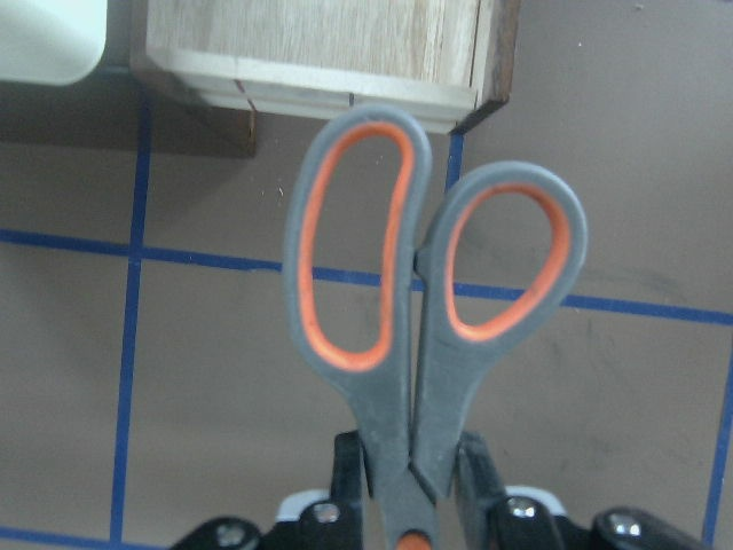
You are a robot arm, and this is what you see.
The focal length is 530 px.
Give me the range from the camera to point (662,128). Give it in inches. about 16.0 inches
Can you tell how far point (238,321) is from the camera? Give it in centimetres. about 42.0 centimetres
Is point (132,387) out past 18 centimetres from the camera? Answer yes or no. yes
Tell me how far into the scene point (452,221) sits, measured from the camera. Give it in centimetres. about 14.2 centimetres
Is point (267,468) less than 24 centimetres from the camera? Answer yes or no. no
